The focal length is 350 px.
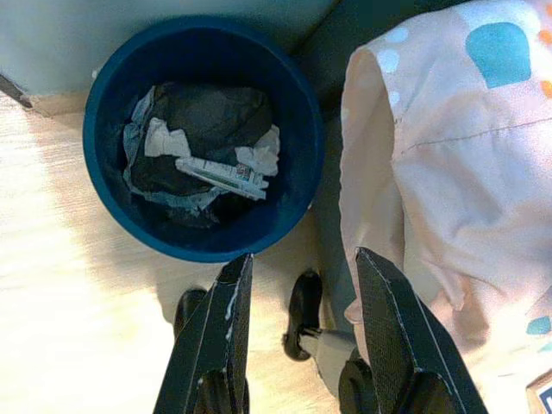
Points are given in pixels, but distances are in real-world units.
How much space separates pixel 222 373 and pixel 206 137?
0.450m

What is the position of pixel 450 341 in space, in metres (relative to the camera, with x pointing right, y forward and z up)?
(0.035, 0.073, -0.028)

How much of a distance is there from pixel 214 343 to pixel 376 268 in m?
0.047

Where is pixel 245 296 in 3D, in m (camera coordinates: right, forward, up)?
(-0.009, 0.097, -0.025)

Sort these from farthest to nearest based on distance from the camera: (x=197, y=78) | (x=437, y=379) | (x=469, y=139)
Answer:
(x=197, y=78), (x=469, y=139), (x=437, y=379)

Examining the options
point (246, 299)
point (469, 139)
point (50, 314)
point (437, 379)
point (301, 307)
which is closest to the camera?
point (437, 379)

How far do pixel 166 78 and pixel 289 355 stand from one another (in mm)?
553

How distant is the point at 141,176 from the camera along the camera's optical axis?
474 millimetres

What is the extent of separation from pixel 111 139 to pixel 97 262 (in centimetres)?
26.8

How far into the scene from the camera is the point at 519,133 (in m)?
0.161

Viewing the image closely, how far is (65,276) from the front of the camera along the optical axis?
0.591 metres

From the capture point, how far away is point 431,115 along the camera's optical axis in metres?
0.173

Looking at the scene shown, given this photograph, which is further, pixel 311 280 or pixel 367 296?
pixel 311 280

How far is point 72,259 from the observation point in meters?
0.594

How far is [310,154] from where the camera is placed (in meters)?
0.479

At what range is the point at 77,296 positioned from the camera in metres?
0.597

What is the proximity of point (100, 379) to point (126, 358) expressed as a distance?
0.169ft

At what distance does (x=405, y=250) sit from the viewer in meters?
0.241

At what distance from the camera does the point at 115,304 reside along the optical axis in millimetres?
614

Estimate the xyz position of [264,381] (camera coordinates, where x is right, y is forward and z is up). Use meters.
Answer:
(-0.030, 0.689, -0.343)

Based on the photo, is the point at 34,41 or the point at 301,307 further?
the point at 301,307

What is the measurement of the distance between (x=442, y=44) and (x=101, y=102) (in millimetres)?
332

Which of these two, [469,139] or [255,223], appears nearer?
[469,139]
